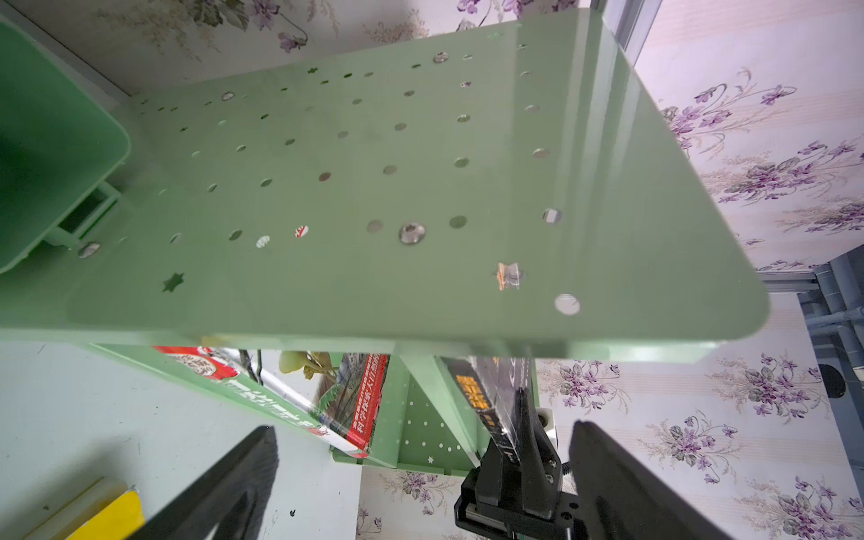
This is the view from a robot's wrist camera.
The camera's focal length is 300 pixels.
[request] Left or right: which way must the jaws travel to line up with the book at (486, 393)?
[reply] Confirmed: right.
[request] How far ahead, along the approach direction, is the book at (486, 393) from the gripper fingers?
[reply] 35 millimetres or so.
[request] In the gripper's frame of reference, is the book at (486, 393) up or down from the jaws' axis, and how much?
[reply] Go 21 millimetres down.
